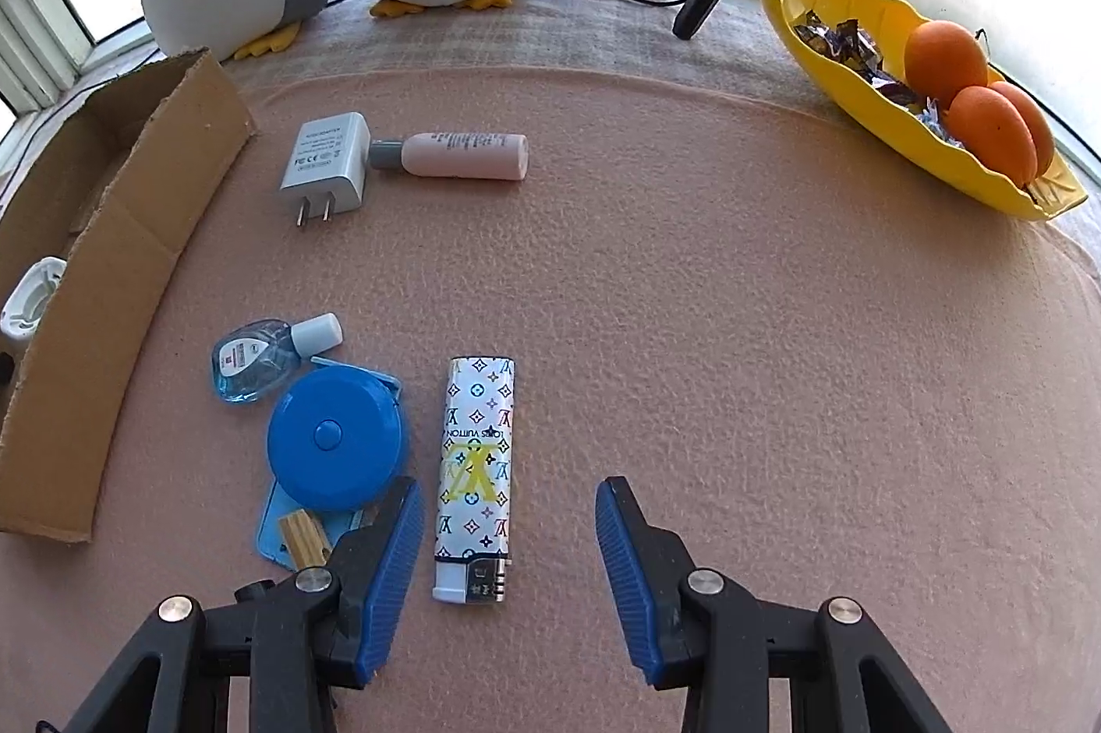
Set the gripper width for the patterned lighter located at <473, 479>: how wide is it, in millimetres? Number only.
23

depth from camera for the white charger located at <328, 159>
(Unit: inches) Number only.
7.4

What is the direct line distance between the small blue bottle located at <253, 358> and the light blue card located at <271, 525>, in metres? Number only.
0.062

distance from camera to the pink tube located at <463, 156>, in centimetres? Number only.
18.9

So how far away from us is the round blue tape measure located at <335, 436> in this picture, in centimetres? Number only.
14.8

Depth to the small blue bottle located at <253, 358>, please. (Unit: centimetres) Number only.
16.3

